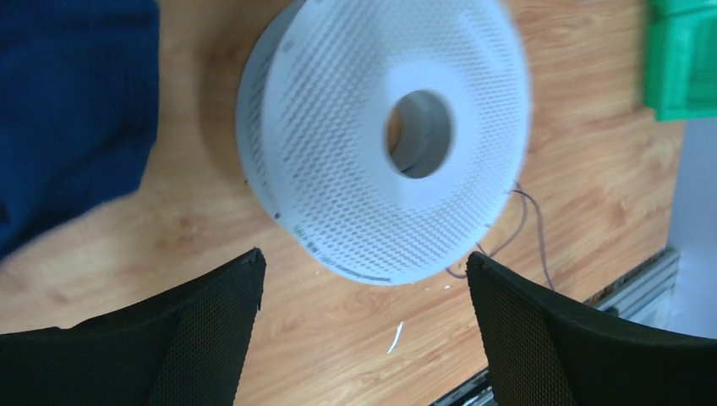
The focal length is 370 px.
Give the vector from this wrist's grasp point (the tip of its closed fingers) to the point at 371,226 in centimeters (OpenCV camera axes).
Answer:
(0.5, -0.7, 7.4)

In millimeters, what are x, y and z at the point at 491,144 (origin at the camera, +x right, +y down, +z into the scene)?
(90, -44, 258)

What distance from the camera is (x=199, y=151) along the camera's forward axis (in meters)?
0.23

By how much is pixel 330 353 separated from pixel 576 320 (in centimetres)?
27.3

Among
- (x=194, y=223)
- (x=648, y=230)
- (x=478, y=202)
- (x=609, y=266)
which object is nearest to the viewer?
(x=194, y=223)

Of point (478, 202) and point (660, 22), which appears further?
point (660, 22)

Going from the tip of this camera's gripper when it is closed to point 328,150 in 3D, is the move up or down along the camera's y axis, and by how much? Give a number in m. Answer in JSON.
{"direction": "up", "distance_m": 0.049}

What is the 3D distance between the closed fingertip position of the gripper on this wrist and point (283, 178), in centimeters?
6.6

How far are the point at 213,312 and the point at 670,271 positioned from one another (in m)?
0.83

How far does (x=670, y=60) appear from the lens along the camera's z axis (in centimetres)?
41.4

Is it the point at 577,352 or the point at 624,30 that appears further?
the point at 624,30

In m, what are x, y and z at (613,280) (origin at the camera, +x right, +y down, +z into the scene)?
(0.383, 0.114, 0.557)

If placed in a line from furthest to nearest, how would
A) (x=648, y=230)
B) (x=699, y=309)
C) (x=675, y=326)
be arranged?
(x=675, y=326), (x=699, y=309), (x=648, y=230)

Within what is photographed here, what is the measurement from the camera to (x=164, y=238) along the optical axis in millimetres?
229

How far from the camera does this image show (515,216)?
1.306 feet

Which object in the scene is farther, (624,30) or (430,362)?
(624,30)

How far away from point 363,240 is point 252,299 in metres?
0.10

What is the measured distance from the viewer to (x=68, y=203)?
187 millimetres

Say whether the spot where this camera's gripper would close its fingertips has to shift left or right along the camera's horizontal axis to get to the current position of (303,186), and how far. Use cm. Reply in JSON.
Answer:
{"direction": "left", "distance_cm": 3.2}

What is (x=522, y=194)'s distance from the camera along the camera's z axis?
1.295ft

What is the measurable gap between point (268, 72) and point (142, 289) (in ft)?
0.53

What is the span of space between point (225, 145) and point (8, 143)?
0.333 feet

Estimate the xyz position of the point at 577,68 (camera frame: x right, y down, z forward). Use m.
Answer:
(0.230, -0.149, 0.390)

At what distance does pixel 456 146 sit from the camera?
24.3 centimetres

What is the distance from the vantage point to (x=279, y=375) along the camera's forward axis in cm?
29.7

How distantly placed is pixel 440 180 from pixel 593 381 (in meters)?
0.18

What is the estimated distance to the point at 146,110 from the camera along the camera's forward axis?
0.20m
